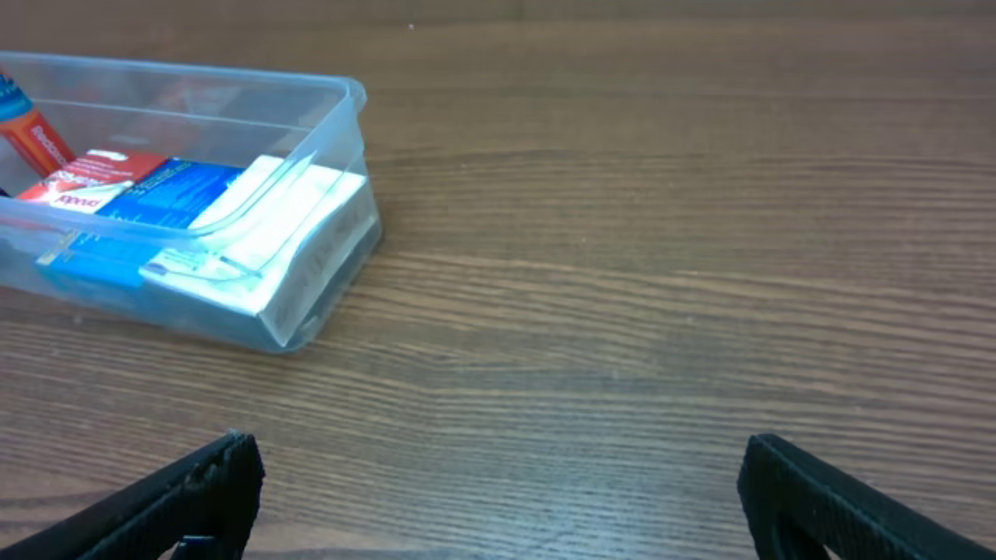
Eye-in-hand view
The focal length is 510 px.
The container at (198, 114) right of the gripper? Answer: No
How far should the fingers shift up or down, in the wrist frame, to be in line with the container at (198, 114)? [centimetres] Answer: Target offset 3.3 cm up.
fingertips to the container at (198, 114), forward component along the tool axis only? [centimetres] Answer: 26.2 cm or so.
